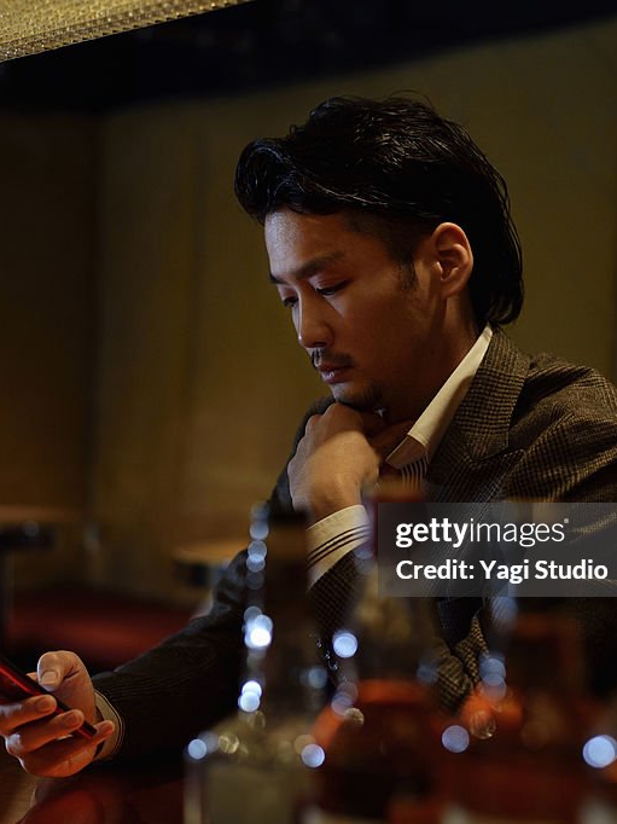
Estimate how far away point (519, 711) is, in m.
0.589
